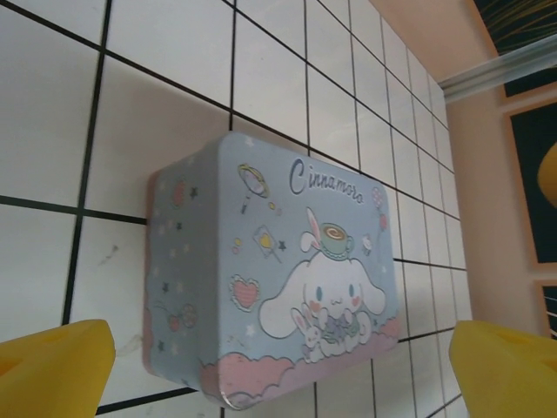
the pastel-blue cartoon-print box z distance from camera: 18.1 cm
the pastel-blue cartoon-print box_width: 12.7 cm
